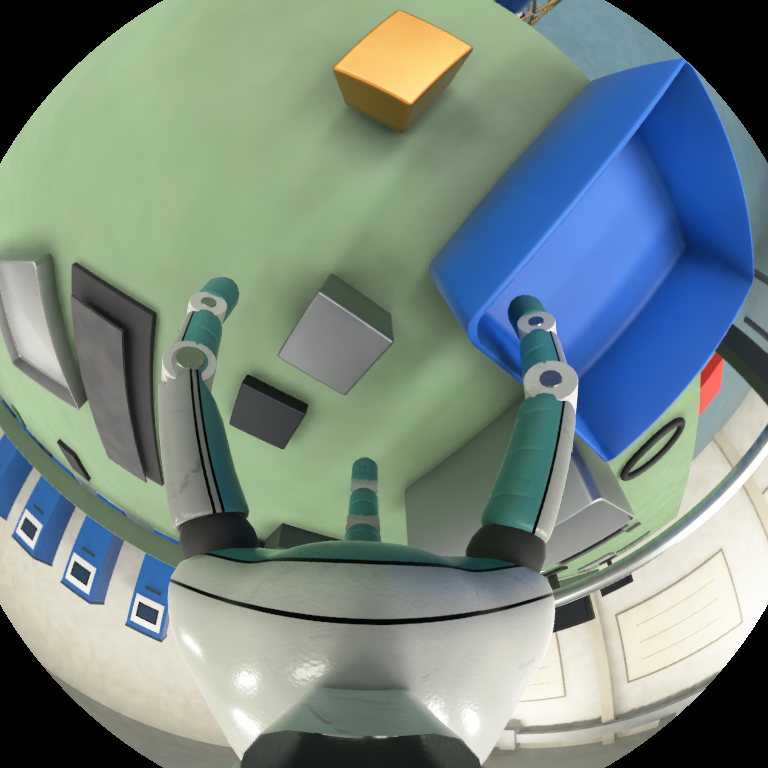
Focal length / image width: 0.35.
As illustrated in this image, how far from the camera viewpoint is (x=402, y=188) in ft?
0.412

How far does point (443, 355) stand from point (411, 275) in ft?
0.216

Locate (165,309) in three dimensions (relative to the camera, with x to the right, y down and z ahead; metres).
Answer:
(-0.180, -0.061, 0.162)

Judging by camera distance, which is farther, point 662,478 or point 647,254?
point 662,478

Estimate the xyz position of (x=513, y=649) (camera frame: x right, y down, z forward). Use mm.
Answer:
(20, 40, 22)

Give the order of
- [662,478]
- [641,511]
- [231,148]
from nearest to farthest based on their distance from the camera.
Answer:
[231,148] → [662,478] → [641,511]

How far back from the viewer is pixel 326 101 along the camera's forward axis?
8.8 centimetres

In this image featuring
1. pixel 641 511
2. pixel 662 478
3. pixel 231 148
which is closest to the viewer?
pixel 231 148

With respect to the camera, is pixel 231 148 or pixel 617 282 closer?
pixel 231 148

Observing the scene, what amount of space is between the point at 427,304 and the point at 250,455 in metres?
0.247

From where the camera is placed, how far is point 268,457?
10.71 inches

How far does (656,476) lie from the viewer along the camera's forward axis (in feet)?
1.348

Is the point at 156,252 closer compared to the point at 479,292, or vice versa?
the point at 479,292

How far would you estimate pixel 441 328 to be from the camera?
0.183m

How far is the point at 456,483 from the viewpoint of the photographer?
238 millimetres

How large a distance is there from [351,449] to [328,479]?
6.7cm

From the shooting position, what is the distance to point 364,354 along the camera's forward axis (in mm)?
149

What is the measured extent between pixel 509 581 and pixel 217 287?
0.131m

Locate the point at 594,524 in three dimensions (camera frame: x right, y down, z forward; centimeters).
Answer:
(26.7, 17.8, 23.1)

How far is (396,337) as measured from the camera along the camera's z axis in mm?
187

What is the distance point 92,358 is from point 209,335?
0.259 metres

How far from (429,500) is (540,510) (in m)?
0.232

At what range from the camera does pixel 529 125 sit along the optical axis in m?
0.091
